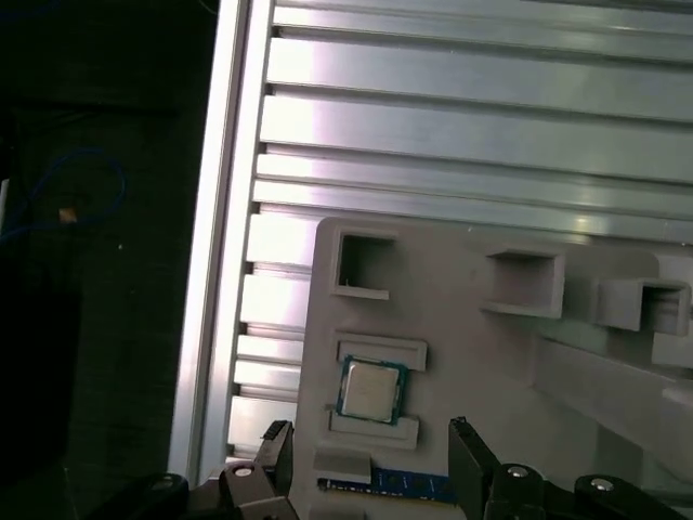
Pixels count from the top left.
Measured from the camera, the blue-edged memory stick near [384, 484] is 10 inches away.
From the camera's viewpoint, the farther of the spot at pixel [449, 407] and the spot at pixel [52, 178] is the spot at pixel [52, 178].
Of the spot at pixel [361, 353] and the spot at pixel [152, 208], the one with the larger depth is the spot at pixel [152, 208].
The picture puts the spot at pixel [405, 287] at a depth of 11 inches.
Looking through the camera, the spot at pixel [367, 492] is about 10 inches away.
